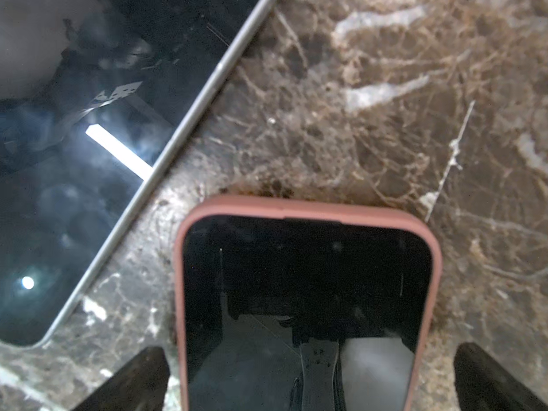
the point at (230, 331) range from camera (inches) = 3.6
3D distance between the pink phone case located at (300, 205) and the worktop located at (530, 112) (inches) = 2.7
depth reading for the pink phone case located at (300, 205) (inches) = 3.1
3D dist the point at (60, 21) to the point at (118, 74) (inches) = 0.7
measured depth of the point at (118, 74) (inches) = 3.0
range to the worktop located at (530, 112) (inches) = 2.9
